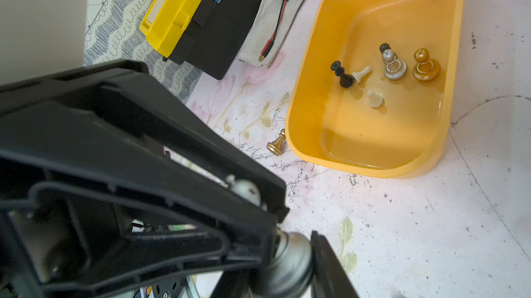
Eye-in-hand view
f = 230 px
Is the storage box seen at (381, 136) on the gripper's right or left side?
right
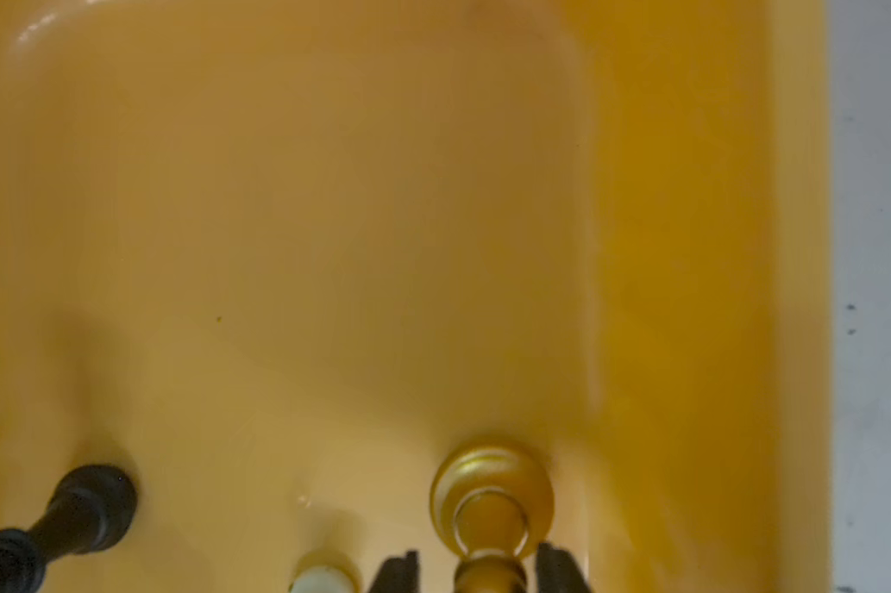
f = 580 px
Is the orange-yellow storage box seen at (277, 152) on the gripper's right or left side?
left
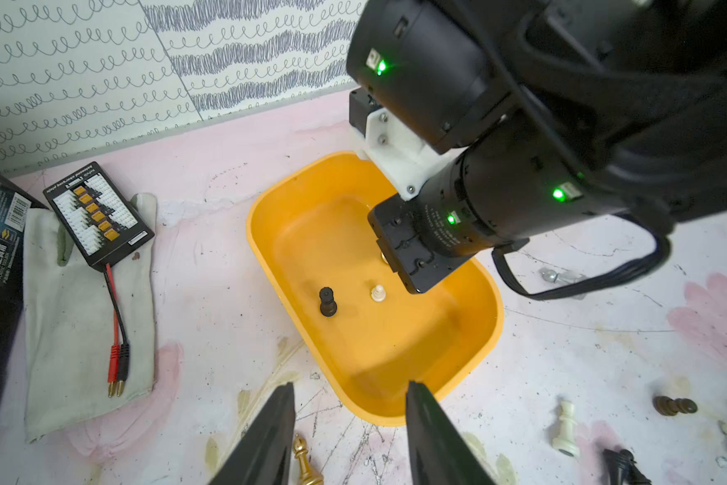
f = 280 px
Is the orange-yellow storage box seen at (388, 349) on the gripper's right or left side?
right
